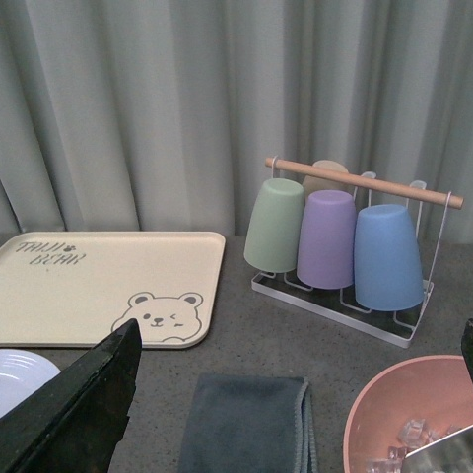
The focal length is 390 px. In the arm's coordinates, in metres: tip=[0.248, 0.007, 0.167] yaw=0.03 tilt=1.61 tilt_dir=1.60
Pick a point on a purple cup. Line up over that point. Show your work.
Purple cup: pixel (327, 227)
Going straight down, the gripper lands: below the image
Gap right in the image ≈ 0.064 m
Gap up in the image ≈ 0.332 m
Image right, in the arm's axes = (cos(yaw), sin(yaw)) = (cos(0.03), sin(0.03)) = (1.000, 0.030)
Image up, in the arm's axes = (-sin(yaw), cos(yaw)) = (-0.030, 1.000)
Move = gap right × image right + gap up × image up = 0.064 × (1.000, 0.030) + 0.332 × (-0.030, 1.000) = (0.054, 0.334) m
Target = tip + move = (0.248, 0.007) + (0.054, 0.334) = (0.302, 0.341) m
Length of the move = √(0.054² + 0.334²) = 0.338 m
Lined up before the move (within 0.02 m)? 0.338 ≥ 0.02, so no
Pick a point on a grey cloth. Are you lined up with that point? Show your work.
Grey cloth: pixel (248, 423)
Going straight down, the gripper lands: below the image
Gap right in the image ≈ -0.028 m
Gap up in the image ≈ 0.173 m
Image right, in the arm's axes = (cos(yaw), sin(yaw)) = (cos(0.03), sin(0.03)) = (1.000, 0.030)
Image up, in the arm's axes = (-sin(yaw), cos(yaw)) = (-0.030, 1.000)
Move = gap right × image right + gap up × image up = -0.028 × (1.000, 0.030) + 0.173 × (-0.030, 1.000) = (-0.033, 0.172) m
Target = tip + move = (0.248, 0.007) + (-0.033, 0.172) = (0.215, 0.179) m
Length of the move = √((-0.033)² + 0.172²) = 0.175 m
Lined up (within 0.02 m)? 0.175 ≥ 0.02, so no
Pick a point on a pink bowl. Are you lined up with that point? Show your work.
Pink bowl: pixel (431, 388)
Going straight down, the gripper lands: below the image
Gap right in the image ≈ 0.134 m
Gap up in the image ≈ 0.162 m
Image right, in the arm's axes = (cos(yaw), sin(yaw)) = (cos(0.03), sin(0.03)) = (1.000, 0.030)
Image up, in the arm's axes = (-sin(yaw), cos(yaw)) = (-0.030, 1.000)
Move = gap right × image right + gap up × image up = 0.134 × (1.000, 0.030) + 0.162 × (-0.030, 1.000) = (0.129, 0.166) m
Target = tip + move = (0.248, 0.007) + (0.129, 0.166) = (0.377, 0.173) m
Length of the move = √(0.129² + 0.166²) = 0.210 m
Lined up (within 0.02 m)? 0.210 ≥ 0.02, so no
